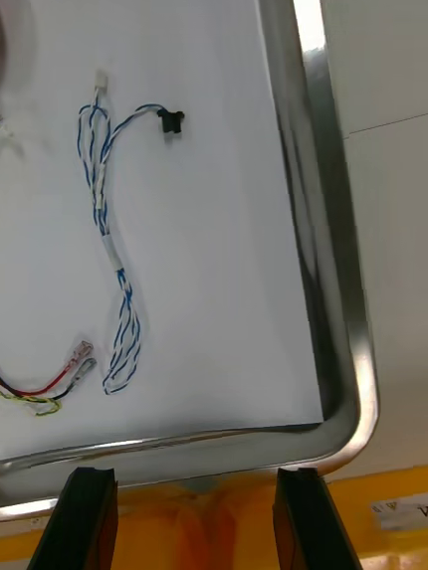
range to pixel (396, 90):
195 mm
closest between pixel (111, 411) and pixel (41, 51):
pixel (41, 51)
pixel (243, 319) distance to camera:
217 mm
